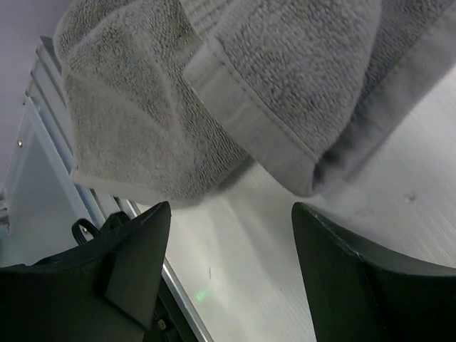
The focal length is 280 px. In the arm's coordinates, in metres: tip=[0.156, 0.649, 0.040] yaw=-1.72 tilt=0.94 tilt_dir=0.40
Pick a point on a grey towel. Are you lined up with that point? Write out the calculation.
Grey towel: at (151, 146)
Going straight down, the gripper lands at: (251, 202)
Error right in the image ≈ -0.084 m
Error up in the image ≈ 0.032 m
Image right, in the arm's axes = (cos(yaw), sin(yaw)) = (cos(-1.72), sin(-1.72)) = (-0.149, -0.989)
Image up, in the arm's axes = (-sin(yaw), cos(yaw)) = (0.989, -0.149)
Move = error right × image right + error up × image up = -0.084 × (-0.149, -0.989) + 0.032 × (0.989, -0.149) = (0.044, 0.078) m
Goal = tip + move = (0.156, 0.649) + (0.044, 0.078) = (0.200, 0.727) m
Length of the move = √(0.044² + 0.078²) = 0.090 m
Lined up (within 0.02 m)? 0.090 ≥ 0.02, so no
